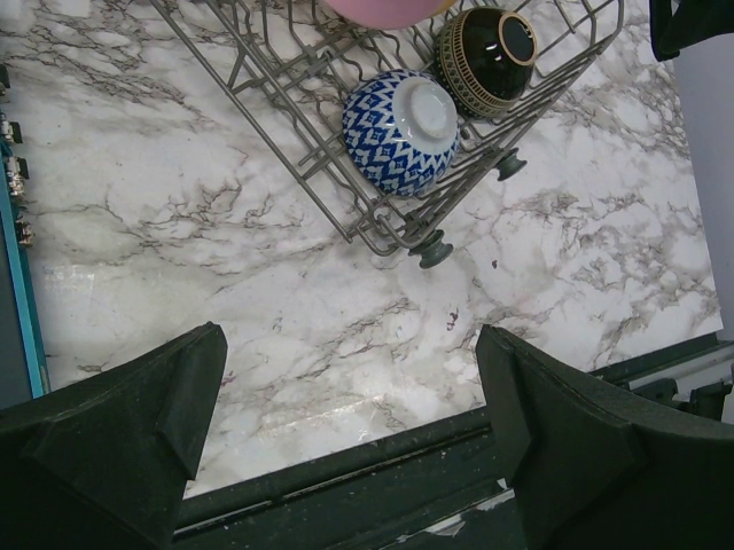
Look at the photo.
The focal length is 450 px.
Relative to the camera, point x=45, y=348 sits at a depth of 29 cm.
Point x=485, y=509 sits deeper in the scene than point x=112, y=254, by 12 cm.
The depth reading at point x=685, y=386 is 62 cm.
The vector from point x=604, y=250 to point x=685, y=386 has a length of 24 cm.
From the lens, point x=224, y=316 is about 34 cm away.
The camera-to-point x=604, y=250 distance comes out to 57 cm.
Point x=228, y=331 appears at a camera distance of 34 cm.
